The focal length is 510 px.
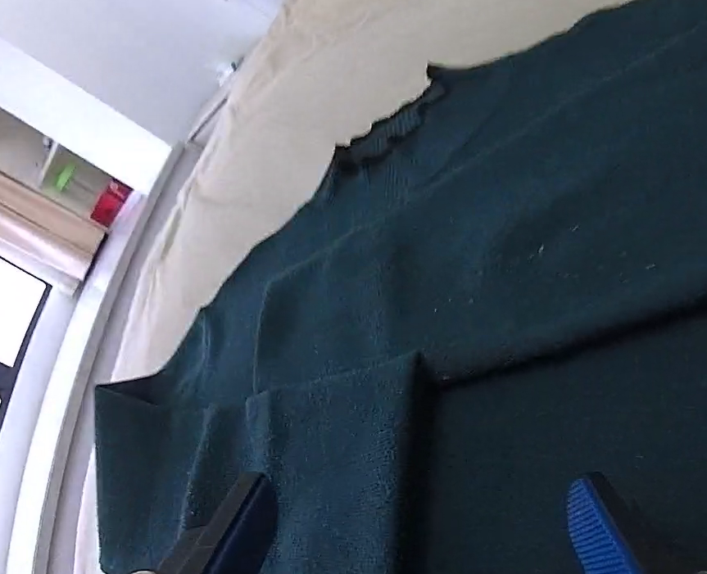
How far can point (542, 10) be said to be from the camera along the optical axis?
254mm

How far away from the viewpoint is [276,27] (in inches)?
46.80

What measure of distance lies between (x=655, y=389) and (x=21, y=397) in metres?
2.450

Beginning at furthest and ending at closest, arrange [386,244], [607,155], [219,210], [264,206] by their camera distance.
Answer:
1. [219,210]
2. [264,206]
3. [386,244]
4. [607,155]

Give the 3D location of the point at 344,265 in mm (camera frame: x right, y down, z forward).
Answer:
(-5, -11, 253)

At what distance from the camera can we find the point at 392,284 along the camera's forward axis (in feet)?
0.712

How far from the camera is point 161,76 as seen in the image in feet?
5.980

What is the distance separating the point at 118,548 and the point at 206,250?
0.915 ft

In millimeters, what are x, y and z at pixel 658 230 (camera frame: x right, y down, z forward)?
(90, -19, 132)

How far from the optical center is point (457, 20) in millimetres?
331

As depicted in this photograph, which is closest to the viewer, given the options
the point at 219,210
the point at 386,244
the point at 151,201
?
the point at 386,244

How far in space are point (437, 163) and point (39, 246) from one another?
237.0 cm

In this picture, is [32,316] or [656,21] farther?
[32,316]

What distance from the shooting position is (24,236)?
201.3 cm

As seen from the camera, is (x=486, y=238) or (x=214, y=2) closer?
(x=486, y=238)

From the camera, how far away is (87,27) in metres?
1.618

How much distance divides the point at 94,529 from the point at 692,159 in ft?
1.676

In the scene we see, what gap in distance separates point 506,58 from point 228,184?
14.15 inches

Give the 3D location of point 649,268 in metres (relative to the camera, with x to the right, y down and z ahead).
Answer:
(0.084, -0.007, 0.128)

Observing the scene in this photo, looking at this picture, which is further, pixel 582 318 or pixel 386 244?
pixel 386 244

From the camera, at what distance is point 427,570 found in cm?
13.8

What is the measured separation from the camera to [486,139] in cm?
22.6

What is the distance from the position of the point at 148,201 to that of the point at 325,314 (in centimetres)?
159.8
